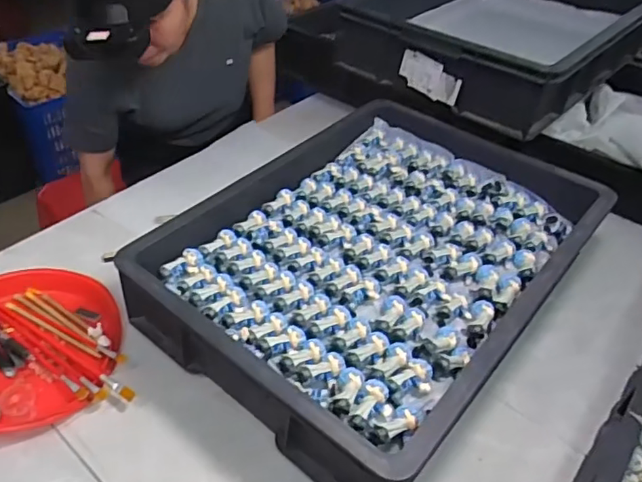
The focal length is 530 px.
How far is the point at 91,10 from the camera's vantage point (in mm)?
628

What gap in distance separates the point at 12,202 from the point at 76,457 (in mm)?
1673

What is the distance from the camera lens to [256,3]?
2.933 ft

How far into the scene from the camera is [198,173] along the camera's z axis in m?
0.92

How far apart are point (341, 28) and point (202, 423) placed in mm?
736

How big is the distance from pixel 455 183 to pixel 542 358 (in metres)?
0.28

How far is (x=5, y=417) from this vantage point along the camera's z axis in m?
0.55

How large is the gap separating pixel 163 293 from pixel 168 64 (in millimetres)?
466

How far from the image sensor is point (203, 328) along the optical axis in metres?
0.54

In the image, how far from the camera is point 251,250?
2.279 ft

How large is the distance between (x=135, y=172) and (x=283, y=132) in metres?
0.42

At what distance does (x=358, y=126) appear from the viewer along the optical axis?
90.7 centimetres

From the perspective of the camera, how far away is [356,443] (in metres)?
0.47

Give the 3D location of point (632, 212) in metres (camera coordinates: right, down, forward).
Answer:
(0.491, -0.042, 0.929)

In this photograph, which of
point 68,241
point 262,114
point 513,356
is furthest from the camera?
point 262,114

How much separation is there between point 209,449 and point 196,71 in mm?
629

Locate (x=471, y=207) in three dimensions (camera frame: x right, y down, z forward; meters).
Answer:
(0.214, -0.047, 0.813)

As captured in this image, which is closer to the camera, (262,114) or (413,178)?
(413,178)

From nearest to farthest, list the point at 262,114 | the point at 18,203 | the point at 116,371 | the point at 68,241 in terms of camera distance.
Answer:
1. the point at 116,371
2. the point at 68,241
3. the point at 262,114
4. the point at 18,203

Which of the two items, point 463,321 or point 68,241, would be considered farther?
point 68,241

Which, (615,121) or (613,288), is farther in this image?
(615,121)

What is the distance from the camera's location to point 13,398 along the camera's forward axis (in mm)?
566

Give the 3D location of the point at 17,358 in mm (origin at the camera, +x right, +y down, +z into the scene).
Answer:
(-376, 145, 602)
